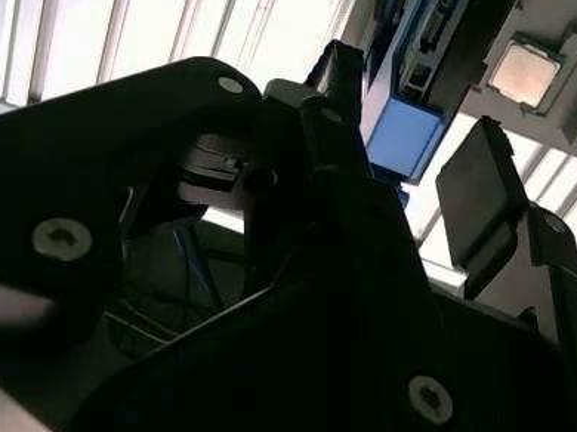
Suppose a hand passes sideways just in front of the lens, blocking the disk @ column 441, row 19 earlier than the square silver processor chip @ column 528, row 74. From which side, left or right, did it enter?

left

If a person described the disk @ column 441, row 19 as being to the left of the square silver processor chip @ column 528, row 74 here, did they make an error?

no

Suppose a sound pulse were emitted from the camera. Which would it hit sooner, the square silver processor chip @ column 528, row 74 or the disk @ column 441, row 19?

the disk

